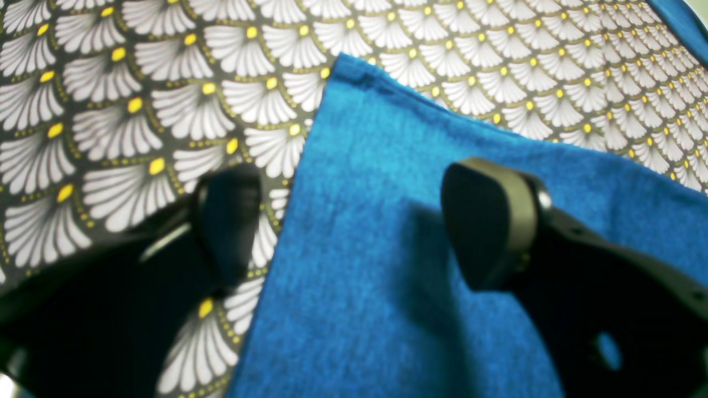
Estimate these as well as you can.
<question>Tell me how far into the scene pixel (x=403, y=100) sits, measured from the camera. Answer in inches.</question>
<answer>6.2in.</answer>
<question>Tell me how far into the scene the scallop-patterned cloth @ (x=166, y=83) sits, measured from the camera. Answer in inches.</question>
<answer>5.0in.</answer>
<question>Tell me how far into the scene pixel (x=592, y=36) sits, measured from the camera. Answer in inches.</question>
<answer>8.8in.</answer>
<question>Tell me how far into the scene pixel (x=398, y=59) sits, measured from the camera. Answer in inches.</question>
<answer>6.6in.</answer>
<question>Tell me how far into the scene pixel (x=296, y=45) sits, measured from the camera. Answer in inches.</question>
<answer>5.9in.</answer>
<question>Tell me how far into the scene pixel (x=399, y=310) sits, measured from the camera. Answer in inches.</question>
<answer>4.7in.</answer>
